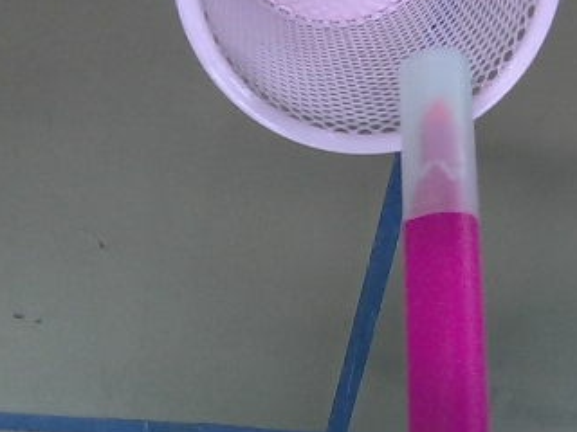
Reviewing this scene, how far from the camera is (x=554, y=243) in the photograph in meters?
0.345

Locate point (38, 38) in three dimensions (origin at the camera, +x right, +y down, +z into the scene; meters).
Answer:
(-0.083, -0.060, 0.293)

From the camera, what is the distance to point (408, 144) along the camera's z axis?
0.553ft

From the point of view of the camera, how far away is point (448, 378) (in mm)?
147

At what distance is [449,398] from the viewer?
14.5cm

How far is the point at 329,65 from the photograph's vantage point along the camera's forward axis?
0.249 metres

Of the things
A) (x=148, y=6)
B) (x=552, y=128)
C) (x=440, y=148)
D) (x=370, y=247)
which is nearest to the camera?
(x=440, y=148)

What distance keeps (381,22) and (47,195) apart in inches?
5.48

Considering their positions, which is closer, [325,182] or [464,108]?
[464,108]

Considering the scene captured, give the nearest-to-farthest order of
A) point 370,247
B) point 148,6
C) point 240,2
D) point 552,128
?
1. point 240,2
2. point 148,6
3. point 552,128
4. point 370,247

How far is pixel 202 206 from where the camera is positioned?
32.8 centimetres

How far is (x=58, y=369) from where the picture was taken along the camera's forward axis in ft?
1.188

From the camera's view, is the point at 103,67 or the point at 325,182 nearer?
the point at 103,67

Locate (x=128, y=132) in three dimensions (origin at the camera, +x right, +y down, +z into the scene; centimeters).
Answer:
(-5.7, -3.0, 31.1)

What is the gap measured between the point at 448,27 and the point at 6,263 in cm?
19.4

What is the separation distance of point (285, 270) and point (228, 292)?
0.025 meters

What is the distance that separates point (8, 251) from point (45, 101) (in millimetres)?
64

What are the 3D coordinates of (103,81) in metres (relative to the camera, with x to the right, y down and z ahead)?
(-0.064, -0.047, 0.302)

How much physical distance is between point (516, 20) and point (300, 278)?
0.167 metres

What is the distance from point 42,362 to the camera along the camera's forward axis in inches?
14.18

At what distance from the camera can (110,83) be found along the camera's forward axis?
0.991 ft

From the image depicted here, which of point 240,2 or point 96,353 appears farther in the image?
point 96,353

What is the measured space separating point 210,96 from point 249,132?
0.78 inches
